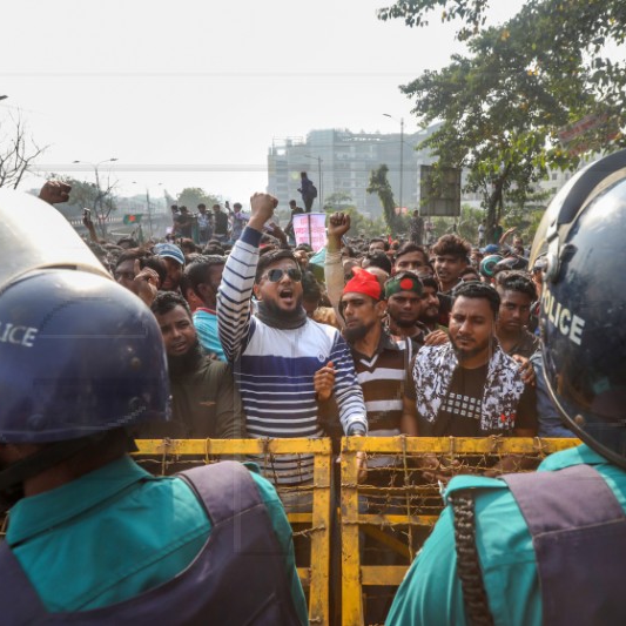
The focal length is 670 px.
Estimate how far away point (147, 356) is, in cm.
123.4
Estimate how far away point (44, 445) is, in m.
1.160
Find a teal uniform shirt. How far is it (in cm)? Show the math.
Position in the image: (120, 536)
Opposite edges: (7, 540), (289, 529)
Apparent size = sqrt((289 - 7)^2 + (540 - 529)^2) = 282 px
Physical size: about 46.3 cm
Distance from the camera = focal length * physical size / apparent size = 670 * 46.3 / 282 = 110.0 cm
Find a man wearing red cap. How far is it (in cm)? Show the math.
Position in the image: (371, 357)
Opposite edges: (354, 269), (388, 436)
Apparent size = sqrt((388 - 354)^2 + (436 - 269)^2) = 170 px
Physical size: about 64.9 cm
Distance from the camera = focal length * physical size / apparent size = 670 * 64.9 / 170 = 255.8 cm
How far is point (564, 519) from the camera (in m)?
0.958
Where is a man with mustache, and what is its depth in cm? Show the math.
Position in the image: (281, 350)
Opposite edges: (250, 200), (304, 503)
Apparent size = sqrt((304 - 250)^2 + (503 - 200)^2) = 308 px
Physical size: about 104.2 cm
Distance from the camera = focal length * physical size / apparent size = 670 * 104.2 / 308 = 226.7 cm
